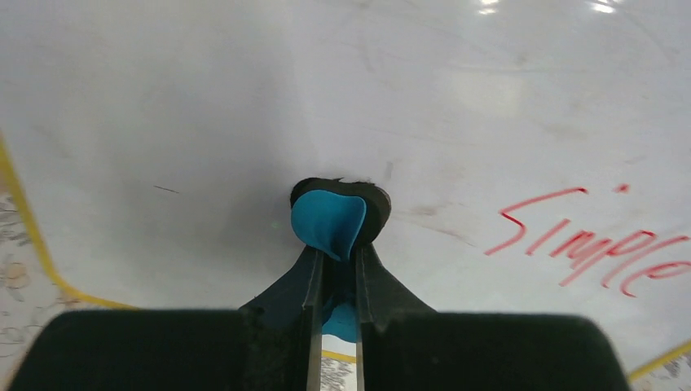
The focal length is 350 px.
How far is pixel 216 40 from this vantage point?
105 mm

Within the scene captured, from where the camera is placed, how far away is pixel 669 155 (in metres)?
0.123

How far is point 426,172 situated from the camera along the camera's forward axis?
129 mm

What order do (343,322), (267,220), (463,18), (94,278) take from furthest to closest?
(94,278) > (267,220) > (343,322) > (463,18)

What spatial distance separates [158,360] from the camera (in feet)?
0.103

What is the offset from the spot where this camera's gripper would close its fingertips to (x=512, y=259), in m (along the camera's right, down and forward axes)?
(0.076, 0.008, 0.006)

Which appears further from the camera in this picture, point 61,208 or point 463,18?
point 61,208

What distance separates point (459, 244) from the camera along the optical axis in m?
0.151

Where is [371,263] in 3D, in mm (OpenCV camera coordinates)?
(8, 20, 109)

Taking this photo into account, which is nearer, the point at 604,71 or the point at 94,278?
the point at 604,71

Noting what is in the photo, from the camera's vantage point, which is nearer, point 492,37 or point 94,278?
point 492,37

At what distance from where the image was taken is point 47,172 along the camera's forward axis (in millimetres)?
142

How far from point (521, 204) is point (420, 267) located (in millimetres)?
51

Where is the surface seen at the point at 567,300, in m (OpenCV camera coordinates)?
(0.109, 0.051, 0.172)

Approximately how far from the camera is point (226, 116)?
0.395 ft

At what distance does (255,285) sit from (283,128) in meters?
0.089

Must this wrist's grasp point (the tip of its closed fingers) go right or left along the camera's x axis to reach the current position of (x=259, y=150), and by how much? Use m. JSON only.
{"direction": "left", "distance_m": 0.029}

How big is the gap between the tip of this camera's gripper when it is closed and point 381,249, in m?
0.019

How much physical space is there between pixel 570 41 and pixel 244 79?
99 millimetres

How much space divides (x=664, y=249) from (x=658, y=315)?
0.171ft

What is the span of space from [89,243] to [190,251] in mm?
51

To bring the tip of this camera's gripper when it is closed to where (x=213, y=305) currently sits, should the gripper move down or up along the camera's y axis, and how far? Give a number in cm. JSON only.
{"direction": "down", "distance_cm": 3.7}

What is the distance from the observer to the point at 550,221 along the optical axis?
0.142 metres

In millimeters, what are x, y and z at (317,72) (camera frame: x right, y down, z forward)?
(-9, -39, 109)

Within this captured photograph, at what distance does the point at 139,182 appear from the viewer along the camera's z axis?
0.461ft

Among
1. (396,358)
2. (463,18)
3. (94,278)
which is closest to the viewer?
(396,358)

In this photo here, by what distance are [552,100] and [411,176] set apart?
51mm
